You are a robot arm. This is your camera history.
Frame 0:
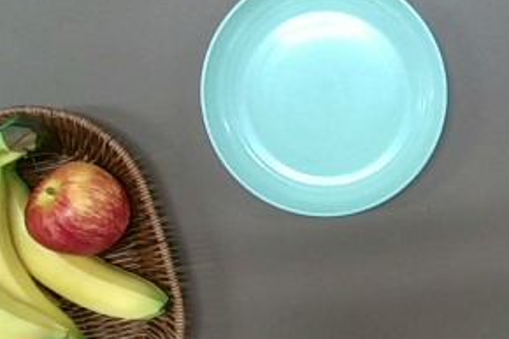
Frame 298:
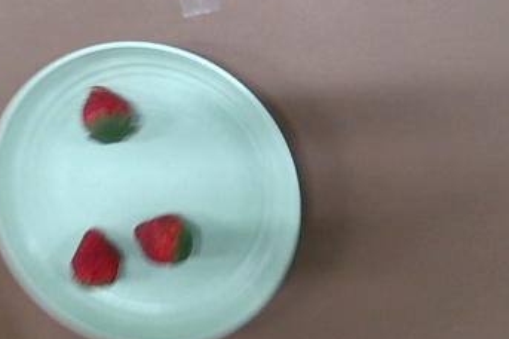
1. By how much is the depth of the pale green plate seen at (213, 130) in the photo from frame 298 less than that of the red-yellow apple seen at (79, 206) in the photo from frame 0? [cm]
16.4 cm.
